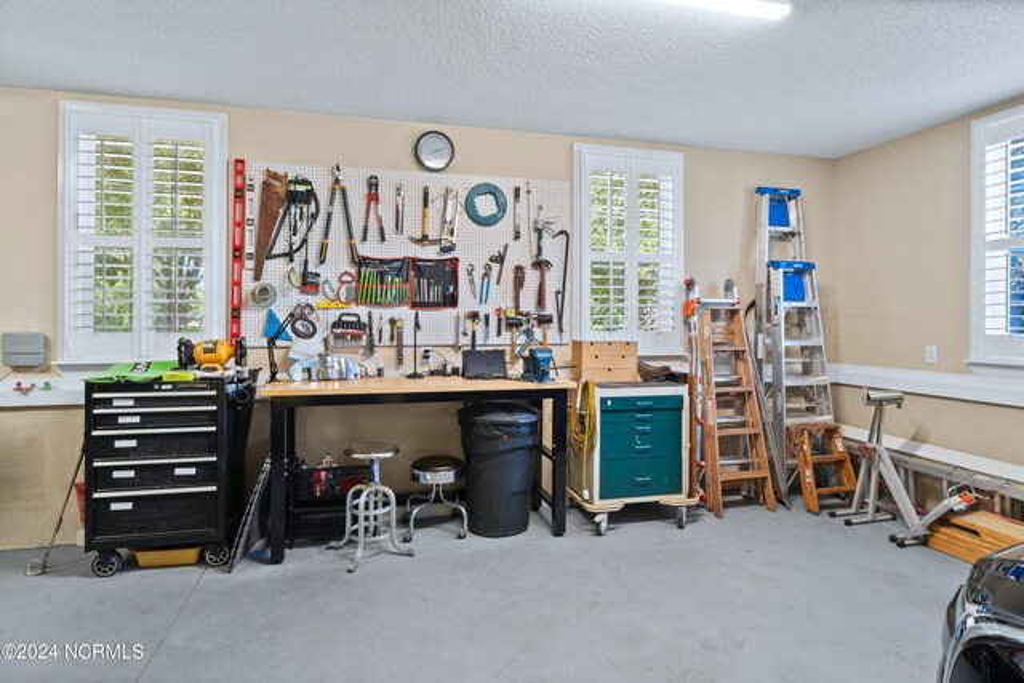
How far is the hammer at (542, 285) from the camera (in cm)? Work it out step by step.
Edges: (541, 258), (541, 313)
Actual span across the view ≈ 41.5 cm
Span in the image = 313 - 258 = 55 px
Focal length ≈ 540 px
Depth = focal length × actual span / span in the image = 540 × 41.5 / 55 = 407.5 cm
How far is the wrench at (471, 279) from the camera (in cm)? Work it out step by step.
Edges: (469, 263), (474, 299)
Actual span across the view ≈ 26.8 cm
Span in the image = √((474 - 469)² + (299 - 263)²) = 36 px
Depth = focal length × actual span / span in the image = 540 × 26.8 / 36 = 402.0 cm
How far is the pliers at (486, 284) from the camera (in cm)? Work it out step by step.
Edges: (487, 263), (483, 305)
Actual span across the view ≈ 31.2 cm
Span in the image = √((487 - 483)² + (305 - 263)²) = 42 px
Depth = focal length × actual span / span in the image = 540 × 31.2 / 42 = 401.1 cm
